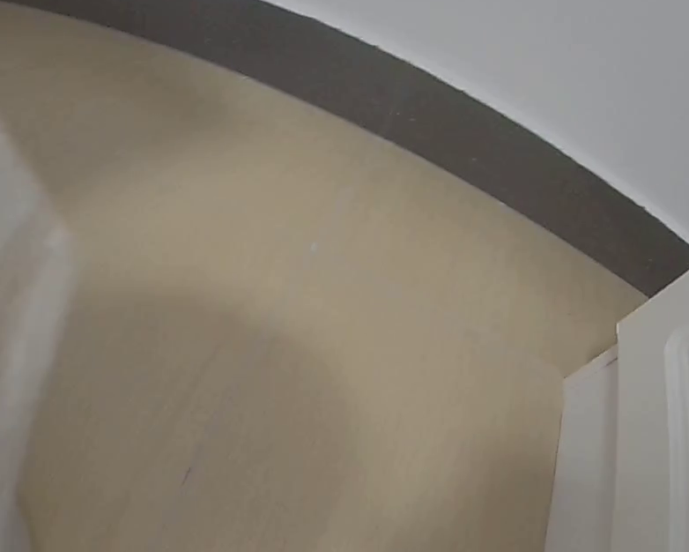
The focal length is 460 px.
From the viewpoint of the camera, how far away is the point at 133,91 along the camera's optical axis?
18.58 inches

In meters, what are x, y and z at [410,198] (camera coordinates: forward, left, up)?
(0.481, -0.067, 0.081)

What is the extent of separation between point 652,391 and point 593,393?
0.087 meters

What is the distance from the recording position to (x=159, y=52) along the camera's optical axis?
0.528 meters

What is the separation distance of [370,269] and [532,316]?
170 mm

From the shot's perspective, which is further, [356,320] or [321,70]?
[321,70]

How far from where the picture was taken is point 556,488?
0.312 m

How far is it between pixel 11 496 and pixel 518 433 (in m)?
0.370

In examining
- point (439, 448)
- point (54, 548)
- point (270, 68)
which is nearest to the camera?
point (54, 548)

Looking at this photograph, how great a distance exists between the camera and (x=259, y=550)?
240 mm

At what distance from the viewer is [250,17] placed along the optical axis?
48.6 centimetres

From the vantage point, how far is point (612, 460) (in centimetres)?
25.8

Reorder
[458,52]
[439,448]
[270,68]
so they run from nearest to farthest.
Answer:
1. [439,448]
2. [458,52]
3. [270,68]

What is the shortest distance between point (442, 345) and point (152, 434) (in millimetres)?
236

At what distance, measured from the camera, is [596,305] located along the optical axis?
47.7 centimetres

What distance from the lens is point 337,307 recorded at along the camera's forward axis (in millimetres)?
369

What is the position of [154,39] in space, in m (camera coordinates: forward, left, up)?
(0.533, 0.229, 0.295)

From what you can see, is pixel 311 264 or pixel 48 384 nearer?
pixel 48 384

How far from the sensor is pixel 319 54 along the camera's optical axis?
49.1 centimetres

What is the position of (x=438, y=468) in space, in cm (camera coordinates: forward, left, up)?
(30.5, -6.8, -13.7)

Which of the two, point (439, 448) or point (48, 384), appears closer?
point (48, 384)

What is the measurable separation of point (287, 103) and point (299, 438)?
38.3 centimetres

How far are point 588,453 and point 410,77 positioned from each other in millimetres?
398
